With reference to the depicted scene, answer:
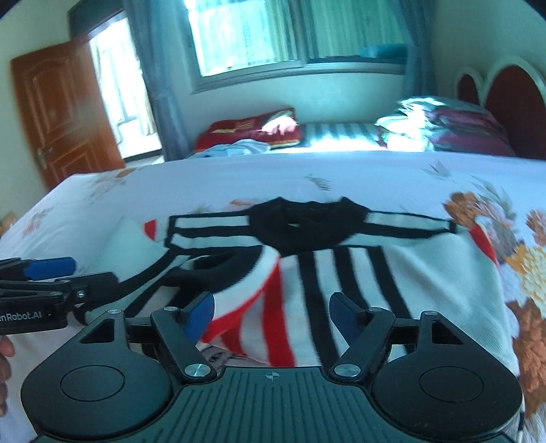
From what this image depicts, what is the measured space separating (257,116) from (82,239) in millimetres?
1632

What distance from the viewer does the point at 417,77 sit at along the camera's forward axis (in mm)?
1268

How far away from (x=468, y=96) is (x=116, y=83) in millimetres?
4623

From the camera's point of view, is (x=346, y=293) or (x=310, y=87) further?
(x=310, y=87)

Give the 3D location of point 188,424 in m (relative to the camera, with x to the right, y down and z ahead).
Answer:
(-0.016, 0.037, 0.038)

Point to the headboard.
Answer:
[512,91]

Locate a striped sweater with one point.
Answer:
[341,272]

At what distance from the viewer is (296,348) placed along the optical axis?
0.613ft

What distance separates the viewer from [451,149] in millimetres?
696

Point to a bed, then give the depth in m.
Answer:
(239,177), 0.459 m

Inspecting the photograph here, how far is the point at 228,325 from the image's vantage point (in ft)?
0.676

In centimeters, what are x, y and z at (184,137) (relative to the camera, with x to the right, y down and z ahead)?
(-69.8, -79.2, 184.6)

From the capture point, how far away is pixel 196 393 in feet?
0.157

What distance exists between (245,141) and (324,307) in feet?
3.236

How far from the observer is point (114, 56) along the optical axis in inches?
108.65

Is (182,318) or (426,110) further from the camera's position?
(426,110)

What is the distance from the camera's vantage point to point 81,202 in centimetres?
50.5

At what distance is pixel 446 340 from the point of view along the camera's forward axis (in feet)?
0.218

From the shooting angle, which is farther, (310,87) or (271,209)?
(310,87)

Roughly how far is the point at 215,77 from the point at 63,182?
145.1cm
